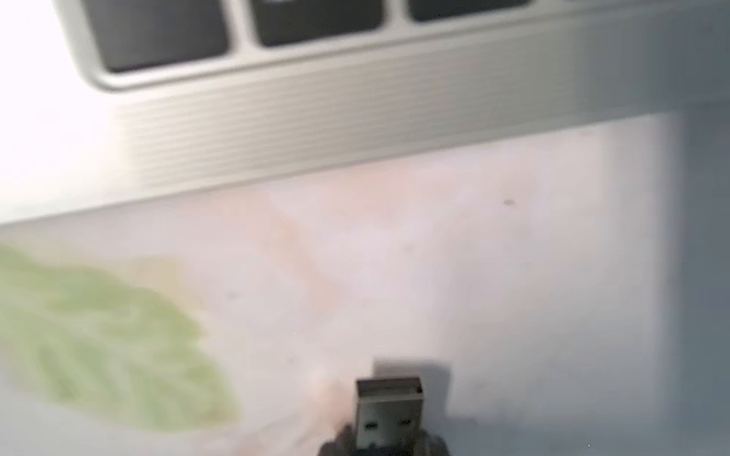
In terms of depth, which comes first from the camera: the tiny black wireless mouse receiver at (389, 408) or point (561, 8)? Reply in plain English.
Comparing the tiny black wireless mouse receiver at (389, 408) with point (561, 8), the nearer to the camera is point (561, 8).
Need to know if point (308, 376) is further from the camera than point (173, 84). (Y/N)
Y
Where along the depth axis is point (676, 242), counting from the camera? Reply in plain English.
Seen from the camera, point (676, 242) lies at a depth of 3.4 inches.
